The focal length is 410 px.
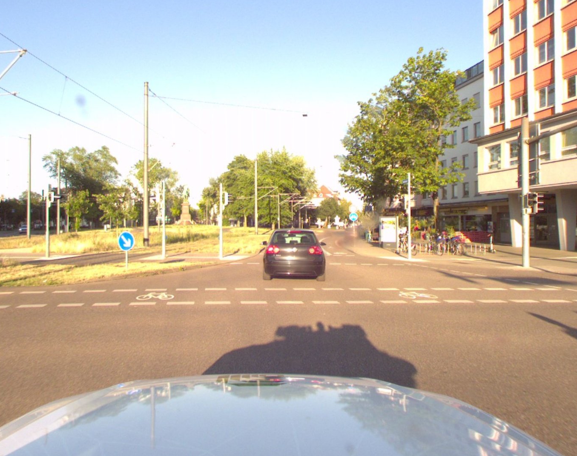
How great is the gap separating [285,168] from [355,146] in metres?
34.4

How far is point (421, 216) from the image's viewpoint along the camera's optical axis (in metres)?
54.2

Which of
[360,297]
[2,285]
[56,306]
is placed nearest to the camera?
[56,306]

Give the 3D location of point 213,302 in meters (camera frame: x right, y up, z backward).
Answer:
(-1.48, -1.41, -7.85)

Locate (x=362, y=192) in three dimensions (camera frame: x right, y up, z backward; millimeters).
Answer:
(6724, 3400, -40380)

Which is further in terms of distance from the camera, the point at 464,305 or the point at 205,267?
the point at 205,267

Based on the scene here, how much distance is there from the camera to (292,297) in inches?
344

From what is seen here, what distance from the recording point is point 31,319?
20.2 feet

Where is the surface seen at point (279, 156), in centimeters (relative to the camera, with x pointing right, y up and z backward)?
(-211, 1311, -7692)

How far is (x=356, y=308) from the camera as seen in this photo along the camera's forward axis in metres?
7.69

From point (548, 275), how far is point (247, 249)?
13758 millimetres

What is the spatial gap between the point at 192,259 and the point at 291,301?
1047cm

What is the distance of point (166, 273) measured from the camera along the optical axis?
42.3 ft

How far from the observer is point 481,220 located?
42.5m

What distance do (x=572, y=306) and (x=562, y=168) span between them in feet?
68.4

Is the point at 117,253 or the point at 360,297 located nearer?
the point at 360,297

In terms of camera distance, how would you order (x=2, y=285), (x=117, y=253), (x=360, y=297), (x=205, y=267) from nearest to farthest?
(x=360, y=297), (x=2, y=285), (x=205, y=267), (x=117, y=253)

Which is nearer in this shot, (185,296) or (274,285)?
(185,296)

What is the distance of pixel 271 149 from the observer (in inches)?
3091

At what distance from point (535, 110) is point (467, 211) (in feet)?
60.2

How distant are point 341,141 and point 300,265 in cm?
3307

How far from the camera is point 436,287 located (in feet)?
35.5

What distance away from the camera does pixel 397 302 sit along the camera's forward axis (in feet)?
27.4
